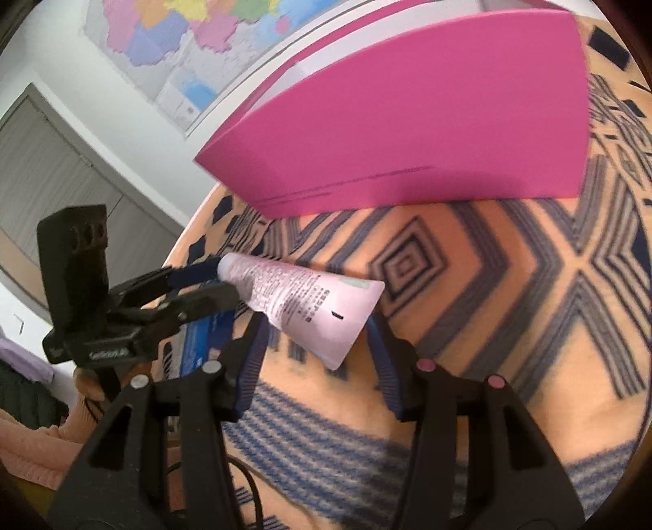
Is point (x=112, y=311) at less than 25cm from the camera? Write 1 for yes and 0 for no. 1
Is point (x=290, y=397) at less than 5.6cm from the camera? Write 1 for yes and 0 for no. 0
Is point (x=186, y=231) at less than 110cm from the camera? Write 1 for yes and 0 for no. 1
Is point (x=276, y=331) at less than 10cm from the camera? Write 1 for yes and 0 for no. 0
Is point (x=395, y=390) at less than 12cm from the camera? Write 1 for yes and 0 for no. 1
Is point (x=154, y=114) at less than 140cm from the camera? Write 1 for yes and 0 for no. 1
